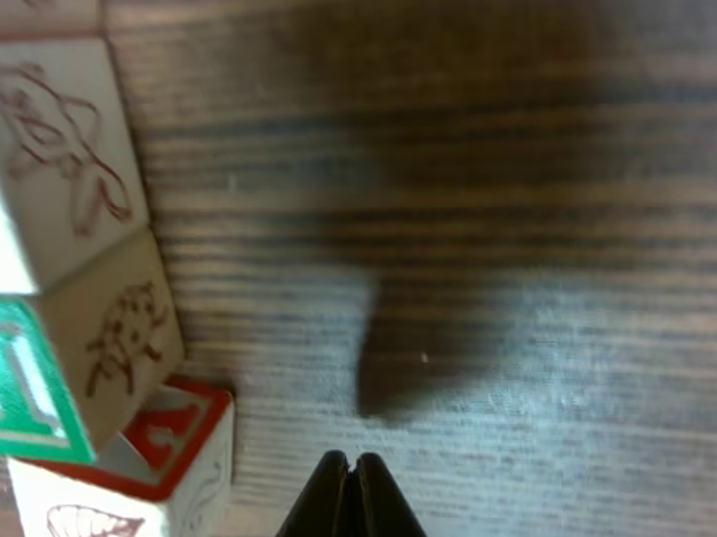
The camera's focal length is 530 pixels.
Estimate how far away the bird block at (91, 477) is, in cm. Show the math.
True size ≈ 4.0 cm
Endpoints: (11, 476), (228, 480)
Size in pixels = √((228 − 11)² + (480 − 476)²) = 217 px
Distance = focal length × true size / size in pixels = 530 × 4.0 / 217 = 9.8 cm
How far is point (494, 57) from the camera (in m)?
0.07
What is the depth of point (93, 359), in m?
0.08
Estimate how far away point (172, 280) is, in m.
0.10
